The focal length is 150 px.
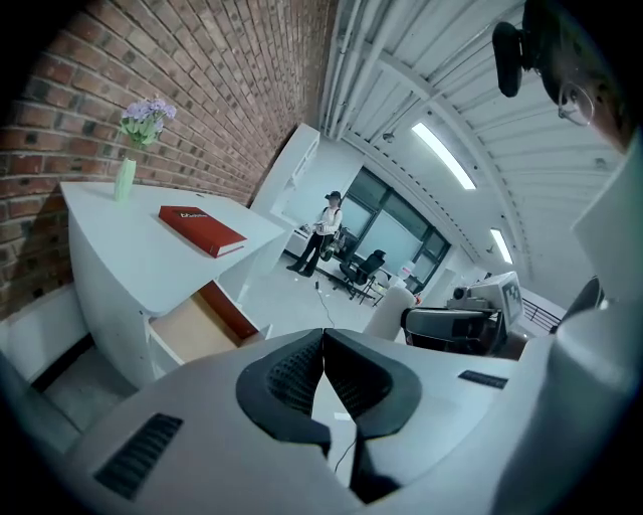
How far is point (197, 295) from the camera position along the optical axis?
481mm

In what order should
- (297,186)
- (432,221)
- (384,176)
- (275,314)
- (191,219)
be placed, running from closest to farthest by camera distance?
(191,219) < (275,314) < (297,186) < (384,176) < (432,221)

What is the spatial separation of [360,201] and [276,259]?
2447 mm

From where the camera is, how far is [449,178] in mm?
2196

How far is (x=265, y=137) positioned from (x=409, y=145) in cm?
244.5

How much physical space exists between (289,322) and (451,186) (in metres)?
3.697

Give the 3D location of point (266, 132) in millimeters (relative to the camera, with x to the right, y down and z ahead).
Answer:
(-523, -1166, 1169)

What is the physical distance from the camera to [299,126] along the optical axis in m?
1.568

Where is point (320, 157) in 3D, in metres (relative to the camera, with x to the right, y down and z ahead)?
(-0.015, -2.006, 2.823)

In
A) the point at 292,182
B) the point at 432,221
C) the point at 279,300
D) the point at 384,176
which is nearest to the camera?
the point at 279,300

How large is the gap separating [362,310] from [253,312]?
206.9 centimetres

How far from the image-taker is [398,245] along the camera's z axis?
149.77 inches

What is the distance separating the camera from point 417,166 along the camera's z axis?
2.546 m

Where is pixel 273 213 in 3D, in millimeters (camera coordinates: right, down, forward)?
(-624, -532, 1891)

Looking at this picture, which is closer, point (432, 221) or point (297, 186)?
point (297, 186)

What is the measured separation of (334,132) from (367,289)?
328.4 cm

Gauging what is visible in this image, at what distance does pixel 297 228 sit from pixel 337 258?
150.7 centimetres

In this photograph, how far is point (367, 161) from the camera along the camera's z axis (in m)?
2.929

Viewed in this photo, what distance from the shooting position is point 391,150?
8.488ft

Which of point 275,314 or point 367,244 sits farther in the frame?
point 367,244

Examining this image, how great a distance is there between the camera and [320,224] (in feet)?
8.383

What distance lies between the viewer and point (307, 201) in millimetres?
3032

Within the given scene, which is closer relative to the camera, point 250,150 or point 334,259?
point 250,150
